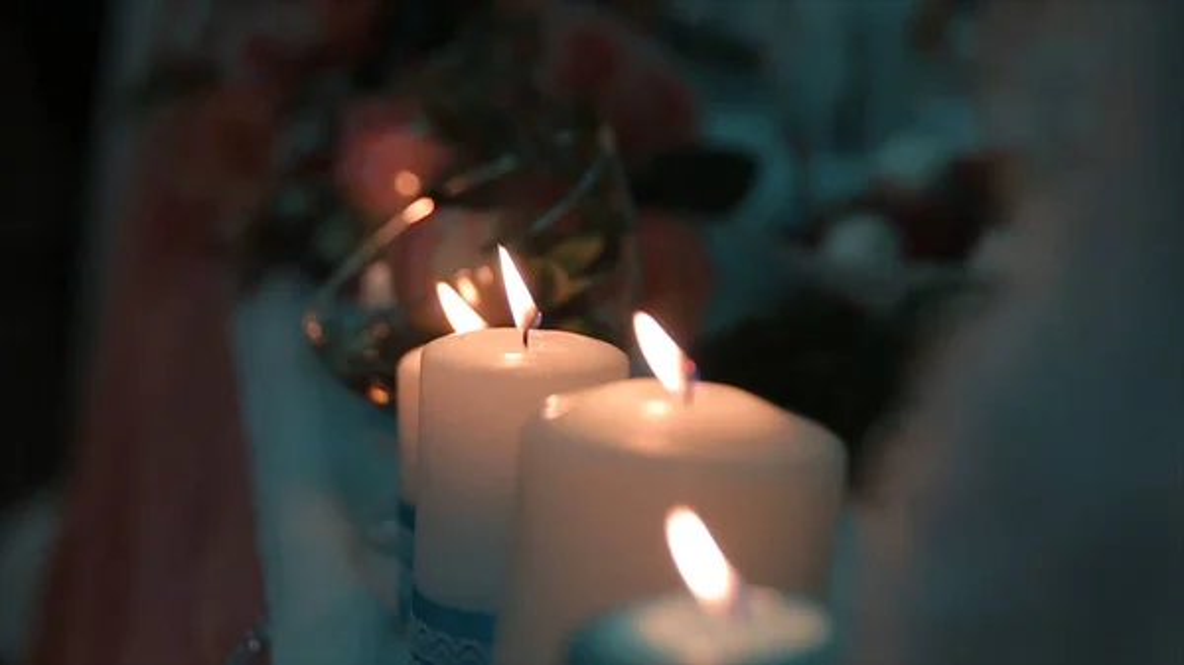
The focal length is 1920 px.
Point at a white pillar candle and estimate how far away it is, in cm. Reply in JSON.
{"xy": [488, 444], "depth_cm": 55.2}
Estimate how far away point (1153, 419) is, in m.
0.750
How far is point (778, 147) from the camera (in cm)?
96.7
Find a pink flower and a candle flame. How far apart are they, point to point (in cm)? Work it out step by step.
Pink flower: pixel (385, 156), depth ≈ 93.6 cm
Candle flame: pixel (701, 561), depth ≈ 45.9 cm
Gap in the image plane ≈ 18.9 cm
Depth gap = 93.6 − 45.9 = 47.7 cm
Distance = √(gap in the image plane² + depth gap²) = √(18.9² + 47.7²) = 51.3 cm
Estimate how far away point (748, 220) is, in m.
0.943
